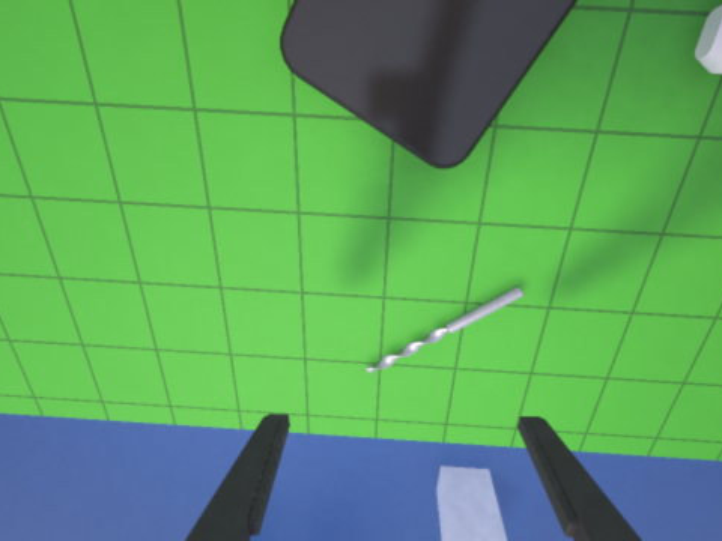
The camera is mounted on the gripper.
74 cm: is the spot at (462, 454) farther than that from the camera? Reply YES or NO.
YES.
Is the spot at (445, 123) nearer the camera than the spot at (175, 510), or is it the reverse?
The spot at (445, 123).
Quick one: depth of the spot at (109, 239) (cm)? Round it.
Around 16 cm.
